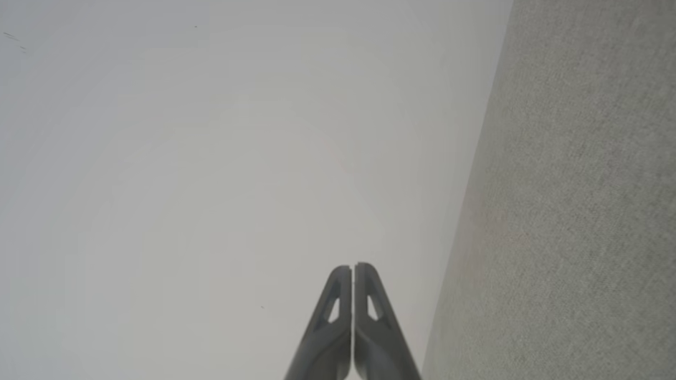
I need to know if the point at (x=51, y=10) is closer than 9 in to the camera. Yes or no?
no
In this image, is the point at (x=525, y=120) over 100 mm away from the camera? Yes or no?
yes
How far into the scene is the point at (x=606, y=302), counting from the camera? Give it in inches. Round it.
It's about 7 in away.
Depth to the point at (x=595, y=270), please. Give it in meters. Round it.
Roughly 0.18 m.
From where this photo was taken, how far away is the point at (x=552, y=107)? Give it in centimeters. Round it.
23 cm or so.
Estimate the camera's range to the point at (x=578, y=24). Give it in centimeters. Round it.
Close to 21 cm.
